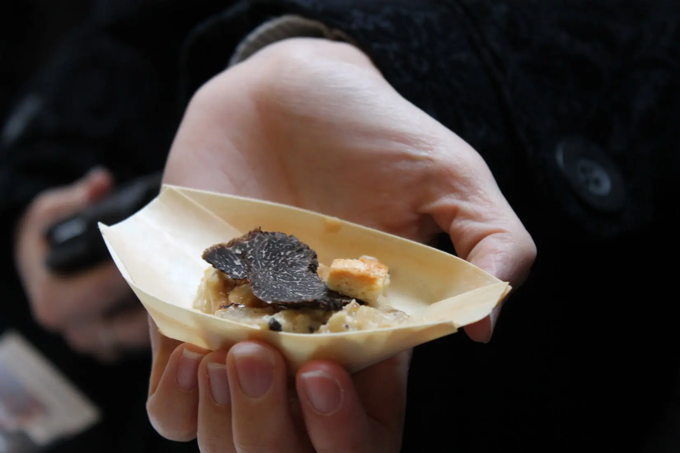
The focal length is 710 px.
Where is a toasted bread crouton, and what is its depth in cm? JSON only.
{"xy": [359, 278], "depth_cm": 19.2}
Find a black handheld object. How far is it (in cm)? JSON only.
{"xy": [85, 230], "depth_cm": 33.2}
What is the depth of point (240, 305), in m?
0.194
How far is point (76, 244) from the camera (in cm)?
33.9
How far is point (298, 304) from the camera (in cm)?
19.0
